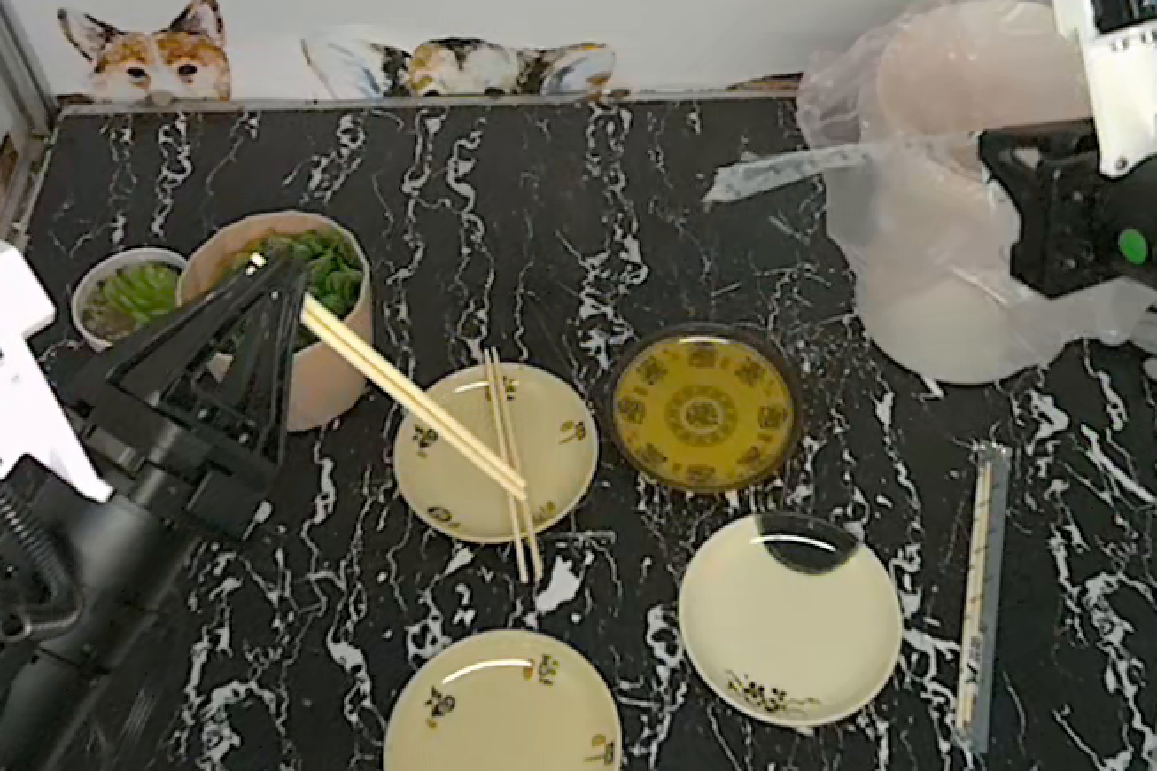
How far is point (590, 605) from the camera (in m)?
0.93
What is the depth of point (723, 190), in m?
0.61
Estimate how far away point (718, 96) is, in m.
1.26
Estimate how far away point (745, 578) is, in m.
0.92
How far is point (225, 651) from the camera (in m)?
0.91
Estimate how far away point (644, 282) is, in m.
1.11
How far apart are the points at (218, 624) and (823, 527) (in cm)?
43.1
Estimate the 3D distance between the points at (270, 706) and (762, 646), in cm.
33.2
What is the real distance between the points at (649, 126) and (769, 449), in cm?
35.6
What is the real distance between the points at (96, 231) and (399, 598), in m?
0.45
